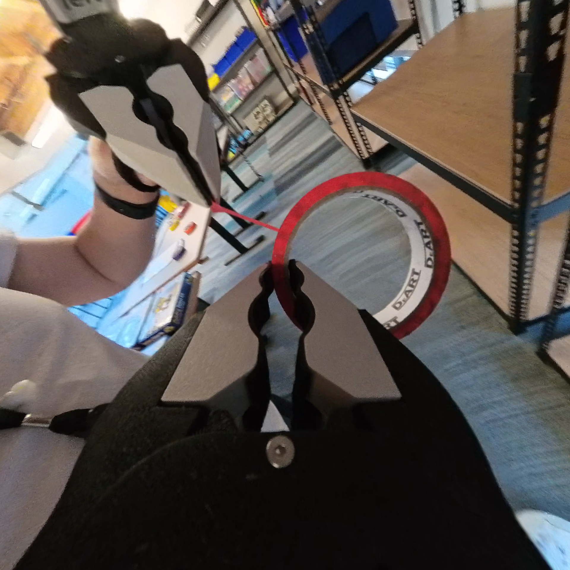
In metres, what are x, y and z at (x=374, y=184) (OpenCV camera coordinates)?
(0.045, -0.050, 0.119)

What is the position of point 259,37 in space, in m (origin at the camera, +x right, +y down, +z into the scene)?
(-0.435, -4.147, 4.008)

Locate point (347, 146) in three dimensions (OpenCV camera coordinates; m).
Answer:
(0.639, -1.412, 2.433)

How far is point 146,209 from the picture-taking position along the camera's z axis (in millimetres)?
270

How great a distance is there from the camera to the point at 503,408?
0.84 m

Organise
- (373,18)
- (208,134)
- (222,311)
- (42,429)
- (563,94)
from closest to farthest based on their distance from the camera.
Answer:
(222,311)
(208,134)
(42,429)
(563,94)
(373,18)

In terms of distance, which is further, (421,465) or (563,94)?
(563,94)

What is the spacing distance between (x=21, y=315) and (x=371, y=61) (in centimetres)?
215.3

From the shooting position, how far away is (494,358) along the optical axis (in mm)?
926

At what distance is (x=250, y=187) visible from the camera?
3641 millimetres

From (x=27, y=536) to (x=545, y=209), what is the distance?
852mm

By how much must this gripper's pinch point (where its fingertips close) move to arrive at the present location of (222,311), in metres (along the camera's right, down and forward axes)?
(-0.023, 0.024, -0.059)

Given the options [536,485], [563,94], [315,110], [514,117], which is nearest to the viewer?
[514,117]

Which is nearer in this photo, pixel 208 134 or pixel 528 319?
pixel 208 134

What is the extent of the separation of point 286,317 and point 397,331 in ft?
5.22

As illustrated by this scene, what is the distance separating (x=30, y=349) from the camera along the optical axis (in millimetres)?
196

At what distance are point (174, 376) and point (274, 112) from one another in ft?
18.74

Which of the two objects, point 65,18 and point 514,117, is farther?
point 514,117

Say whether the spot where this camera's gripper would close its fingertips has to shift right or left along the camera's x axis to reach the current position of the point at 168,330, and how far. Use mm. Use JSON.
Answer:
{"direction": "left", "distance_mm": 499}

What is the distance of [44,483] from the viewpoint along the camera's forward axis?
15.8 centimetres

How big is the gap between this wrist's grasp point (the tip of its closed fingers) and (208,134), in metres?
0.08

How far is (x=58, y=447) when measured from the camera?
0.17m

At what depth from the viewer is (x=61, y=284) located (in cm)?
31.8

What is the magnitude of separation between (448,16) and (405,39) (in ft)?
0.91

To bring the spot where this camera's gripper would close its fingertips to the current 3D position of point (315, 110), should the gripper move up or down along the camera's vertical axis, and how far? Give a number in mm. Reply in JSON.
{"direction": "up", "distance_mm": 2475}

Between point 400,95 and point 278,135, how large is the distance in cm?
369.8

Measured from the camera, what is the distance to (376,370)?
0.07 meters
